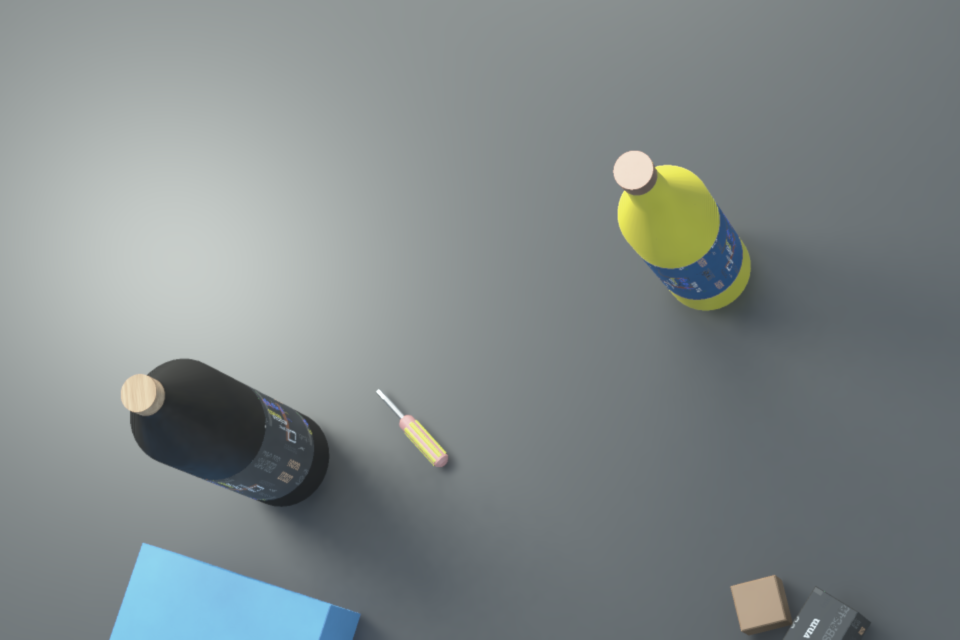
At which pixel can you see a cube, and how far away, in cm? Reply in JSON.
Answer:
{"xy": [761, 605], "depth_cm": 182.8}

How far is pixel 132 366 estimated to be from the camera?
2.082 m

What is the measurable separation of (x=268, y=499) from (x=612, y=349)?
33.1cm

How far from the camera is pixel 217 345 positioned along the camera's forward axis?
2062 millimetres

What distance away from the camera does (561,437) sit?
1.949 metres

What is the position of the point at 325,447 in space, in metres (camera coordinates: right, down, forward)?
(-0.139, 0.115, 1.999)

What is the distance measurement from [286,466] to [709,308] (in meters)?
0.391

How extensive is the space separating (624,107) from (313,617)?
0.532 m

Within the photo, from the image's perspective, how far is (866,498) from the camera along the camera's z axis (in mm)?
1862

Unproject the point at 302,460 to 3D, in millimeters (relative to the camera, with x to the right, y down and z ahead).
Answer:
(-155, 123, 1946)

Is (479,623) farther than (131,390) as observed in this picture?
Yes

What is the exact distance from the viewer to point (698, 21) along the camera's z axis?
78.72 inches

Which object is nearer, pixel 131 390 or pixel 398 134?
pixel 131 390

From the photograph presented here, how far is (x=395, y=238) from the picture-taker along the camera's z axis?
2.036 m

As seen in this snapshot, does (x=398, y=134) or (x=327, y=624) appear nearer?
(x=327, y=624)

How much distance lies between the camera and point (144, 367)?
6.819ft

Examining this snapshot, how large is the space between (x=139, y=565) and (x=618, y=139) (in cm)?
56.8

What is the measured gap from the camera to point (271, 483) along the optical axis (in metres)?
1.922
